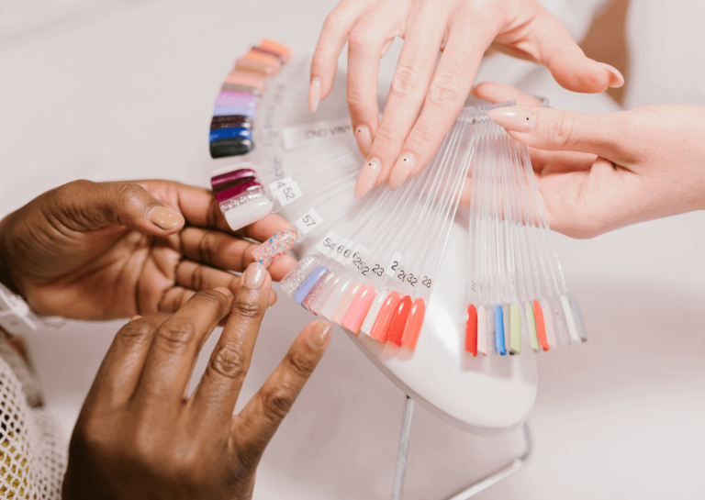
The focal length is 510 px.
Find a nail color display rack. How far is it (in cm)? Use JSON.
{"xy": [392, 224], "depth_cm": 24.8}
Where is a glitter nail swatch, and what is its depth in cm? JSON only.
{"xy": [275, 247], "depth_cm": 23.5}
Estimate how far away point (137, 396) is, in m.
0.181
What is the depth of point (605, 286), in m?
0.333
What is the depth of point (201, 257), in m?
0.300
